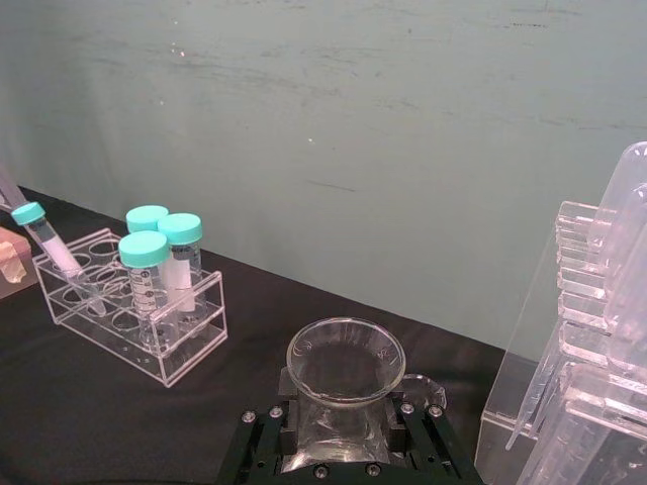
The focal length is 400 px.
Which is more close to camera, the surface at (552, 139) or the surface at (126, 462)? The surface at (126, 462), it seems.
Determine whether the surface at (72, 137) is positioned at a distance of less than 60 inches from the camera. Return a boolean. true
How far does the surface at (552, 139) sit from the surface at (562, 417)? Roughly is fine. It's about 22 inches.
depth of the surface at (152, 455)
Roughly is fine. I'd estimate 11 inches.
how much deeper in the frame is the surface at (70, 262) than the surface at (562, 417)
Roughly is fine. That's about 9 inches.
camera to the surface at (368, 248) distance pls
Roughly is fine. That's 33 inches.
